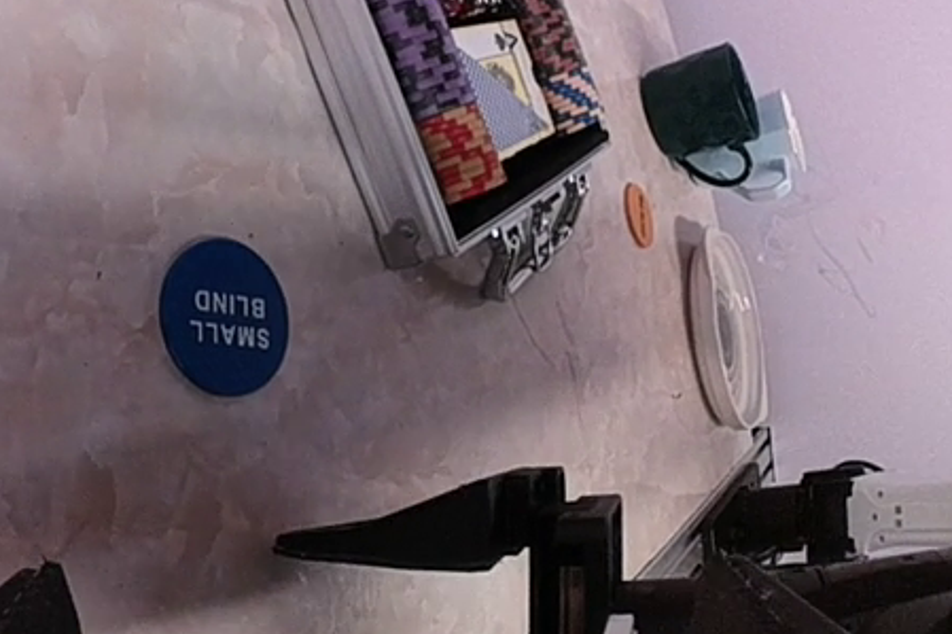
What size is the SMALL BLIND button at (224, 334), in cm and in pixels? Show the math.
Actual size ≈ 4.9 cm
Endpoints: (224, 238), (224, 397)
Size in the image = 397 − 238 = 159 px
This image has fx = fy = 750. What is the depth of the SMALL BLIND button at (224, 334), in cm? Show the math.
Distance from the camera = focal length × actual size ÷ size in the image = 750 × 4.9 ÷ 159 = 23.1 cm
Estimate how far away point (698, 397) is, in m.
0.580
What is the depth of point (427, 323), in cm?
30.9
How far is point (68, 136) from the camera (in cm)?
19.9
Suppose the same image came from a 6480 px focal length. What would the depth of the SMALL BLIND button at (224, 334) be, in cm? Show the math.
Distance from the camera = focal length × actual size ÷ size in the image = 6480 × 4.9 ÷ 159 = 199.7 cm
